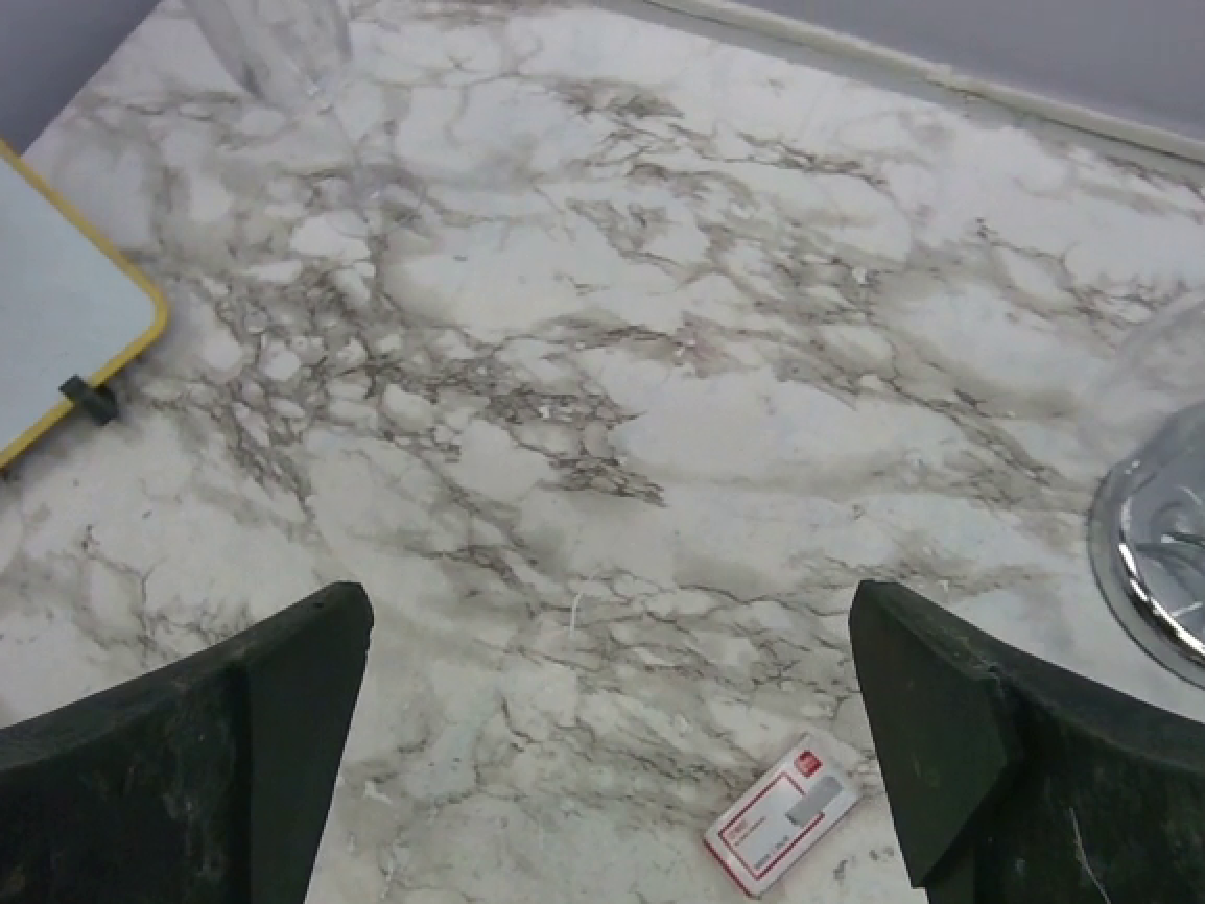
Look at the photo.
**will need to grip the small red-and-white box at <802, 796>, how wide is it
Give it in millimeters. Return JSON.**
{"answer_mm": 35}

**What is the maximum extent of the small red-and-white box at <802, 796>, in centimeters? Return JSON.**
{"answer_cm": 7}

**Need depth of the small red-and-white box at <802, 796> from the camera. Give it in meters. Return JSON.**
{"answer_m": 0.38}

